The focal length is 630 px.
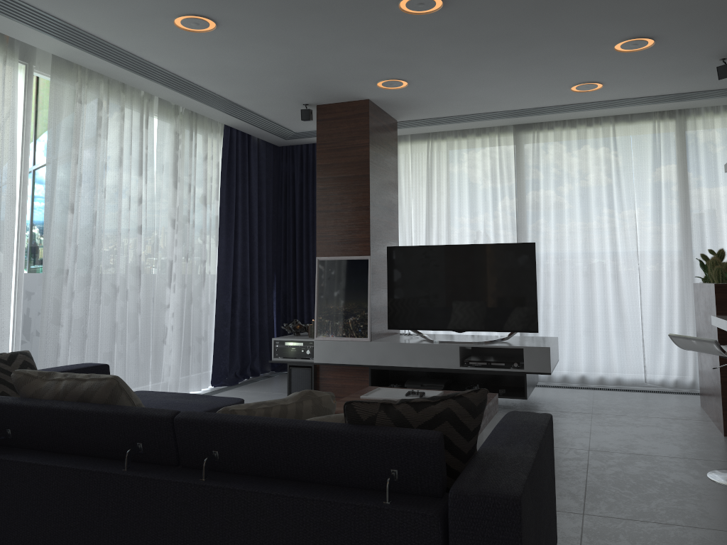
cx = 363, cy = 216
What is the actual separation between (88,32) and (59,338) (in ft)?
6.65

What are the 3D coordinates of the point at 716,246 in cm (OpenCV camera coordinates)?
(316, 27, 561)

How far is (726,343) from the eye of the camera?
13.2 ft

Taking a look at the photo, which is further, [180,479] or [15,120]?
[15,120]

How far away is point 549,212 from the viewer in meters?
6.21

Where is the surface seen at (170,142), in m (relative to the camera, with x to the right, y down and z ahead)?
(-1.69, -0.65, 5.50)

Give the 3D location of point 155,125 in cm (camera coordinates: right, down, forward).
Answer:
(-187, -82, 566)

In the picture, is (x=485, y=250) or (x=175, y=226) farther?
(x=175, y=226)

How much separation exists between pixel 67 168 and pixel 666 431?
14.5 ft

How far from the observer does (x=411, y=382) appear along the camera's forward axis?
500 centimetres

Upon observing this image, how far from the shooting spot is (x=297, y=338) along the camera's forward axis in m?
5.43

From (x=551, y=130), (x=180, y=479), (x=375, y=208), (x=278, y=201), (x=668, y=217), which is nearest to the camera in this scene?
(x=180, y=479)

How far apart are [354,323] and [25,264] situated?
2486 mm

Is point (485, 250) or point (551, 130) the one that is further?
point (551, 130)

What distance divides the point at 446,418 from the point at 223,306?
467cm

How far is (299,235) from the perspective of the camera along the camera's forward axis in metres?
7.05

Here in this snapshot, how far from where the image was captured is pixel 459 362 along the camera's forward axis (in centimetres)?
484

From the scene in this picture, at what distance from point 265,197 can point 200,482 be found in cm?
527

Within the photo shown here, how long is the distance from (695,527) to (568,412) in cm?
221

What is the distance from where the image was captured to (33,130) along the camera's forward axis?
14.5 feet

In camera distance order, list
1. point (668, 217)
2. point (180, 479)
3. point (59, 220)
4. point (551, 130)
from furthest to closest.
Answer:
point (551, 130)
point (668, 217)
point (59, 220)
point (180, 479)

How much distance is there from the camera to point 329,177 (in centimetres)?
545

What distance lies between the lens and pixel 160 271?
5.34 m
